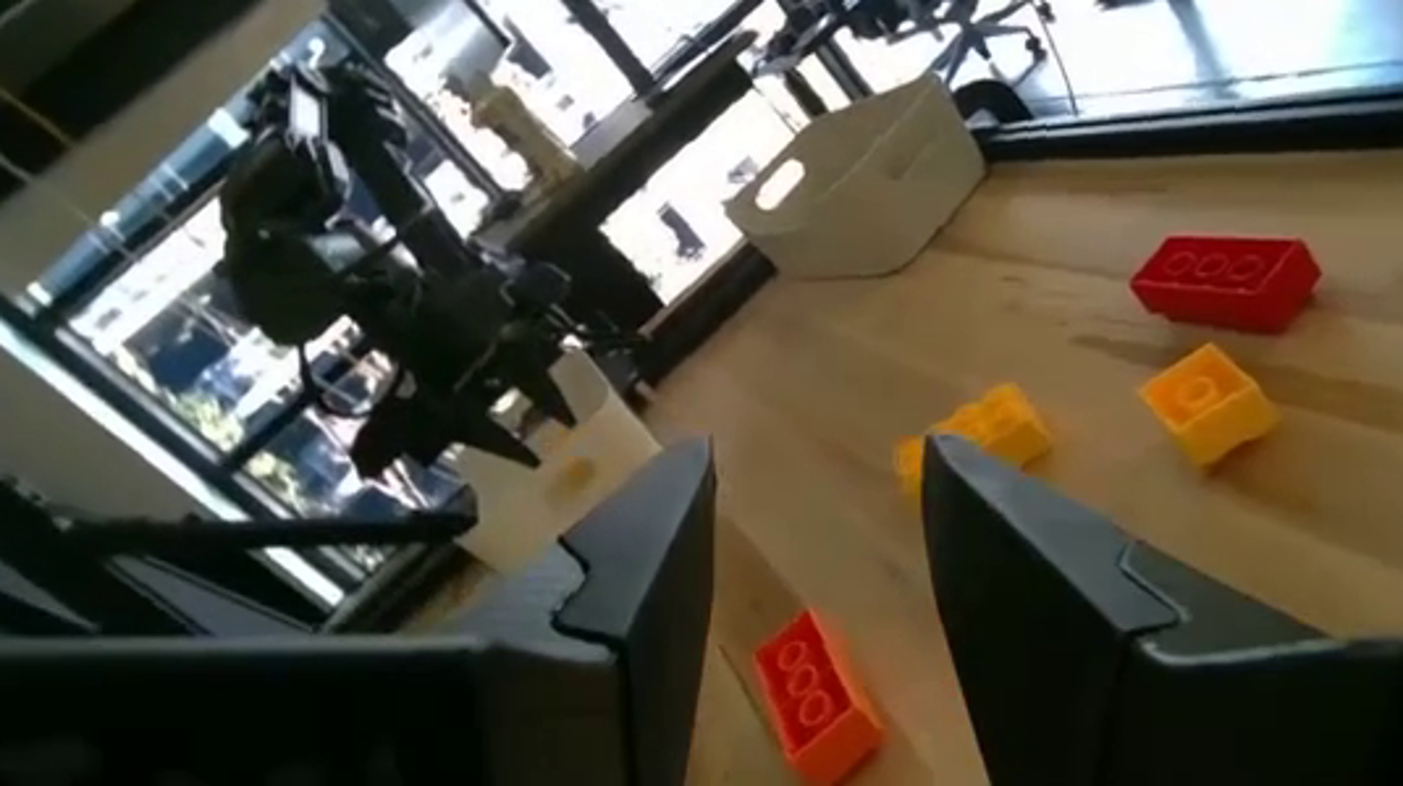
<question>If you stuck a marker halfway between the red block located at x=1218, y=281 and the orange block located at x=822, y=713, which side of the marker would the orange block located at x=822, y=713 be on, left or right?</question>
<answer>left</answer>
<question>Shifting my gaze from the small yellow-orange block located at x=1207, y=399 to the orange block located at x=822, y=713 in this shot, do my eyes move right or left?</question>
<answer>left</answer>
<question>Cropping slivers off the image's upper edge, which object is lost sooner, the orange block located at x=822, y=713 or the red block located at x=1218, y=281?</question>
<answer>the red block</answer>
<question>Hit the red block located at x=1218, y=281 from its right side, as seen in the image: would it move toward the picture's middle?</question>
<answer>yes</answer>
